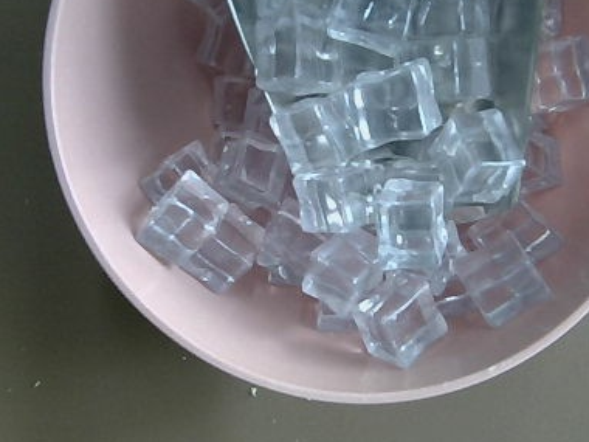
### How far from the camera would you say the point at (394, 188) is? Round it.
24 cm.

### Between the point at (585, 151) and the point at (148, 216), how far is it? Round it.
16 cm.

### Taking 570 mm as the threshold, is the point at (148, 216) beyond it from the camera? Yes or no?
No.

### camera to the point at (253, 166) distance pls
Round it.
27 cm.

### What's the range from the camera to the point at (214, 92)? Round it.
30 cm.

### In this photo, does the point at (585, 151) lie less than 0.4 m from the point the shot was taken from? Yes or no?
Yes.

